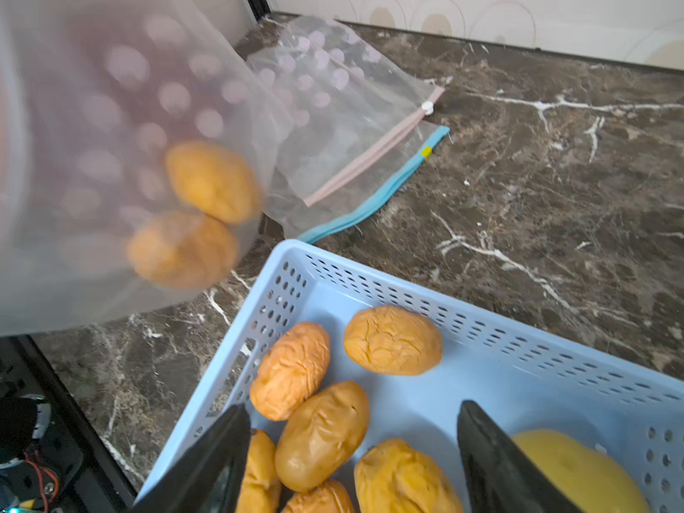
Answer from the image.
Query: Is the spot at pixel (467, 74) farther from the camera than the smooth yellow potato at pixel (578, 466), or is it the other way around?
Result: The spot at pixel (467, 74).
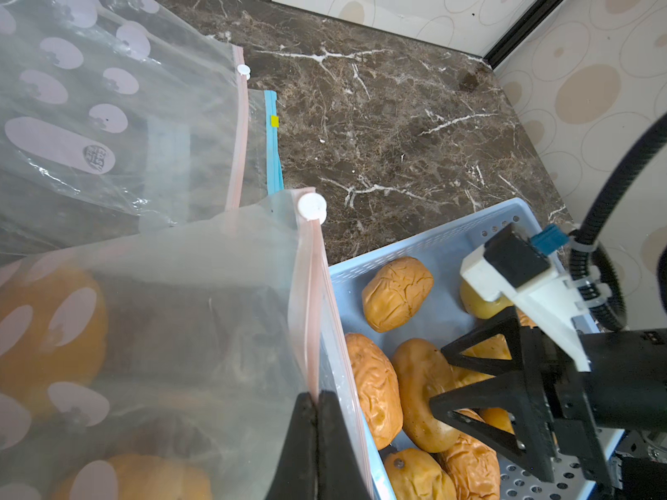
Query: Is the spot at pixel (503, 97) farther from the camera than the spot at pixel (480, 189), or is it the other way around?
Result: The spot at pixel (503, 97).
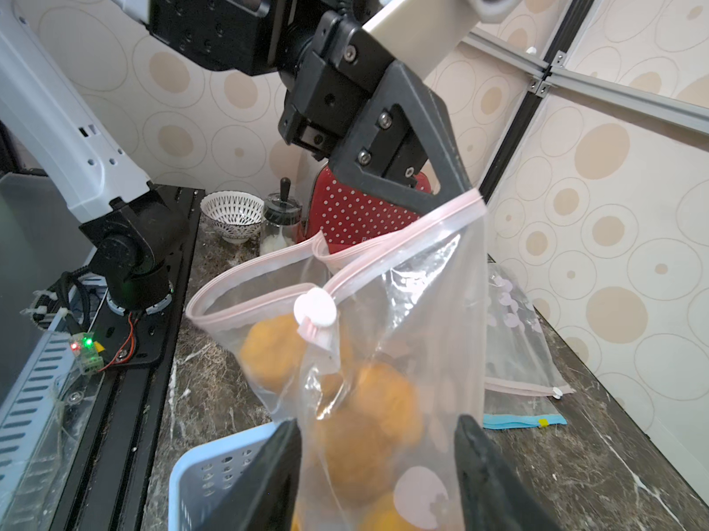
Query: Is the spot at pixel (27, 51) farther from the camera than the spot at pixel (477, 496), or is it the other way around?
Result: The spot at pixel (27, 51).
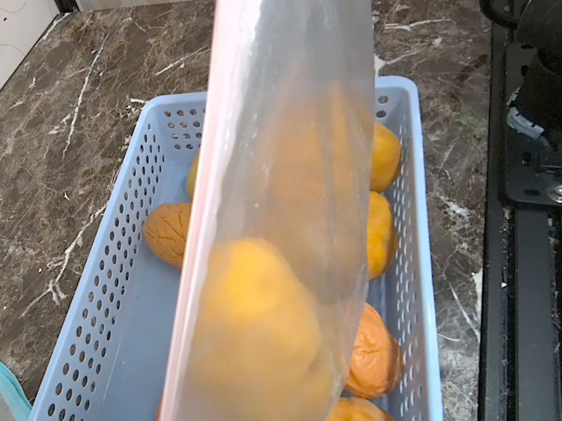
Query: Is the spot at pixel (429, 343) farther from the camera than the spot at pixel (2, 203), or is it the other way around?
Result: The spot at pixel (2, 203).
